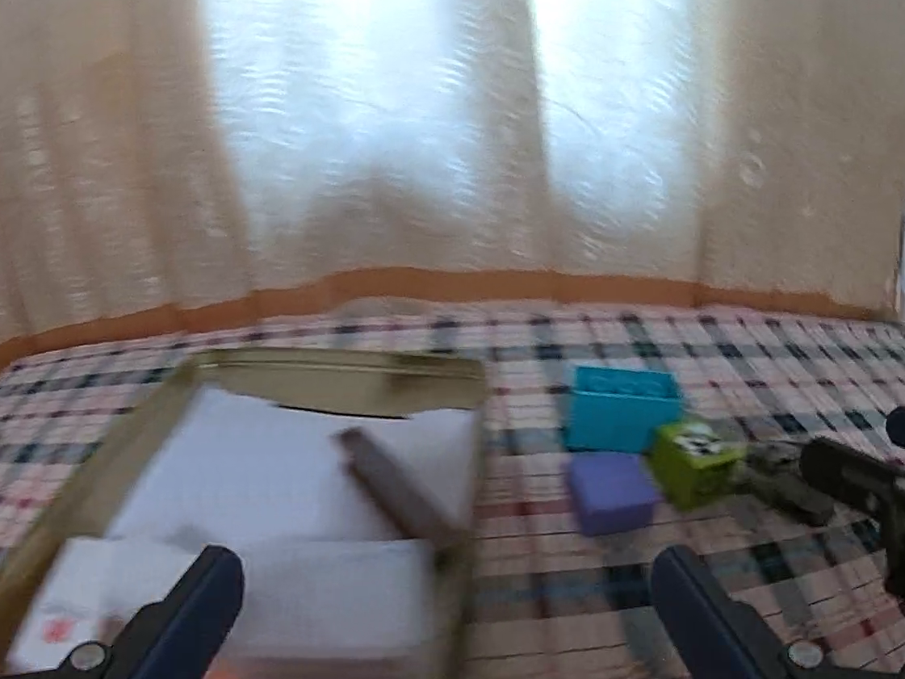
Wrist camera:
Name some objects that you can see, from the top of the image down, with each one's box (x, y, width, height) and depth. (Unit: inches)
- teal plastic block: [566, 366, 117, 88]; 10.3 in
- green cube: [649, 418, 98, 92]; 8.9 in
- purple cube: [567, 452, 93, 85]; 9.0 in

